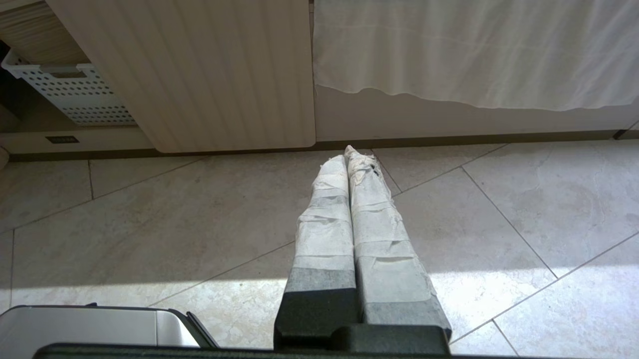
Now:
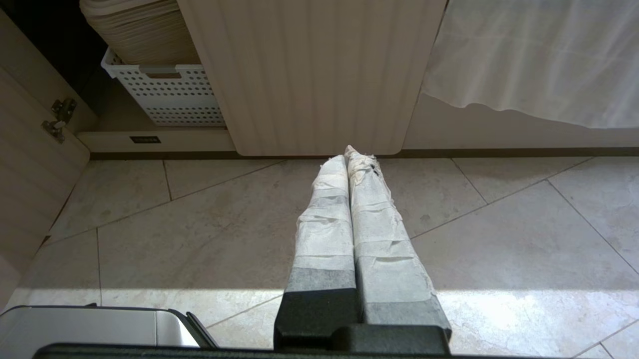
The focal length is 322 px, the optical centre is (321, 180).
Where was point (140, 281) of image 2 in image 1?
[53, 280]
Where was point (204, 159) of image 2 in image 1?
[129, 158]
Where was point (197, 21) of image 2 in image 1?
[72, 19]
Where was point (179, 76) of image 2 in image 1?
[84, 75]
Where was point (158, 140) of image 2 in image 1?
[75, 140]
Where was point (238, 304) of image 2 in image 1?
[148, 297]
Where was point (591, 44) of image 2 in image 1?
[463, 33]
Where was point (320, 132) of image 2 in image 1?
[230, 127]
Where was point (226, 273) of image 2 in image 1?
[140, 268]
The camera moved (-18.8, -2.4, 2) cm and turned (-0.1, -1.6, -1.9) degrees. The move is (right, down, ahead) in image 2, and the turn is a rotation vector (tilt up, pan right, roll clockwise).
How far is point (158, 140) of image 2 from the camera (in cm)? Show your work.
Same point in image 1: (75, 140)
Lens distortion: small
Corrected for the turn = (75, 140) rotated by (0.1, 1.6, 1.9) degrees = (90, 132)
Disparity in x = 90 - 158 = -68 px
Pixels from centre = 90 - 321 = -231 px
Depth = (focal length × move right - pixels from centre × move ahead) / disparity = (322 × (-18.8) - (-231) × 2) / (-68) = (-6053.6 - (-462)) / (-68) = -5591.6 / (-68) = 82.2 cm
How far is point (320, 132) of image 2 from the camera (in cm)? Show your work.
Same point in image 1: (230, 127)
Lens distortion: small
Corrected for the turn = (230, 127) rotated by (0.1, 1.6, 1.9) degrees = (241, 124)
Disparity in x = 241 - 320 = -79 px
Pixels from centre = 241 - 321 = -80 px
Depth = (focal length × move right - pixels from centre × move ahead) / disparity = (322 × (-18.8) - (-80) × 2) / (-79) = (-6053.6 - (-160)) / (-79) = -5893.6 / (-79) = 74.6 cm
